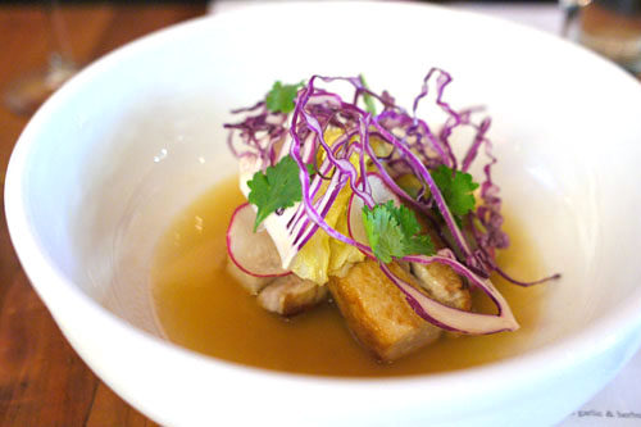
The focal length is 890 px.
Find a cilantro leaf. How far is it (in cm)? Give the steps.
Location: (394, 232)
Edge pixels: (363, 213), (432, 253)
Apparent size = √((432 − 363)² + (253 − 213)²) = 80 px
Actual size ≈ 2.2 cm
Depth = focal length × actual size / apparent size = 890 × 2.2 / 80 = 24.5 cm
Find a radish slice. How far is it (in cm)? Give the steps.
Location: (251, 245)
Edge pixels: (233, 212), (271, 276)
Apparent size = √((271 − 233)² + (276 − 212)²) = 74 px
Actual size ≈ 2.3 cm
Depth = focal length × actual size / apparent size = 890 × 2.3 / 74 = 27.7 cm
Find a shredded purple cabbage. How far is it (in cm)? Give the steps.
Location: (390, 166)
Edge pixels: (257, 104), (554, 276)
Apparent size = √((554 − 257)² + (276 − 104)²) = 343 px
Actual size ≈ 10.8 cm
Depth = focal length × actual size / apparent size = 890 × 10.8 / 343 = 28.0 cm
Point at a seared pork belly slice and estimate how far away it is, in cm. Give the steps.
Location: (381, 310)
Edge pixels: (346, 275), (417, 349)
Apparent size = √((417 − 346)² + (349 − 275)²) = 103 px
Actual size ≈ 3.0 cm
Depth = focal length × actual size / apparent size = 890 × 3.0 / 103 = 25.9 cm
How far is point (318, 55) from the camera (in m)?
0.339
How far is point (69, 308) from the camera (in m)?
0.206
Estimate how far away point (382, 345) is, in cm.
25.3
